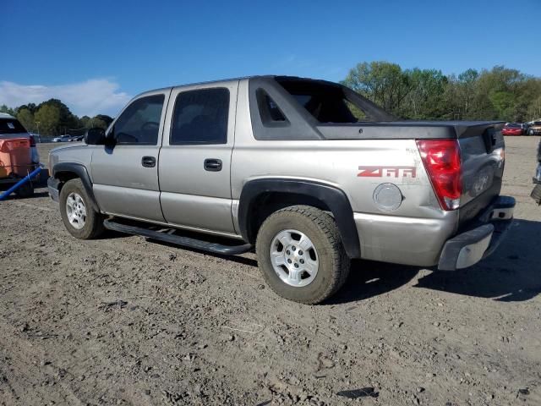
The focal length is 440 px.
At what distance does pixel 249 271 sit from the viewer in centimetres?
453

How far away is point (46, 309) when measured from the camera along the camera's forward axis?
12.0 ft

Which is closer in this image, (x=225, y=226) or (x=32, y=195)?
(x=225, y=226)

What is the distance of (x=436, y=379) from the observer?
262cm

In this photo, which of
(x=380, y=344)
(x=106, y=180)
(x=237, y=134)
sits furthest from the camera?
(x=106, y=180)

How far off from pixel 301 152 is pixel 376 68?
67858 millimetres

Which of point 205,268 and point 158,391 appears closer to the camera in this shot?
point 158,391

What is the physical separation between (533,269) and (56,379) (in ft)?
14.2

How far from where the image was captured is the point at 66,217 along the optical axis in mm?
5938

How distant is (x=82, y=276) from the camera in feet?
14.6

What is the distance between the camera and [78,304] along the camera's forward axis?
3754 mm

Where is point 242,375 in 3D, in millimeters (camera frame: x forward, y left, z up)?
(2693, 174, -1061)

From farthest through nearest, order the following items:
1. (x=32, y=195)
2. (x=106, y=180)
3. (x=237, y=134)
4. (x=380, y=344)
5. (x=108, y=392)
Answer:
(x=32, y=195) > (x=106, y=180) > (x=237, y=134) > (x=380, y=344) > (x=108, y=392)

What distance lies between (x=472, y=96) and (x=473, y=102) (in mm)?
1729

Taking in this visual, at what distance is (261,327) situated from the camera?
131 inches

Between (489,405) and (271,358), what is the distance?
4.24ft

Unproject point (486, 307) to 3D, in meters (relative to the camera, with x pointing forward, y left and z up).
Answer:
(3.62, -1.78, -0.86)

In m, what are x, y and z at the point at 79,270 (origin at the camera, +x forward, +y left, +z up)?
(4.64, 2.02, -0.71)

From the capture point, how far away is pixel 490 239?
3.38 meters

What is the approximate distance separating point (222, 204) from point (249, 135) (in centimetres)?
68

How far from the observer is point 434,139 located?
9.65ft

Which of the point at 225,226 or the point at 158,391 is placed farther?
the point at 225,226

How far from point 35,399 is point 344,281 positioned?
2263 millimetres
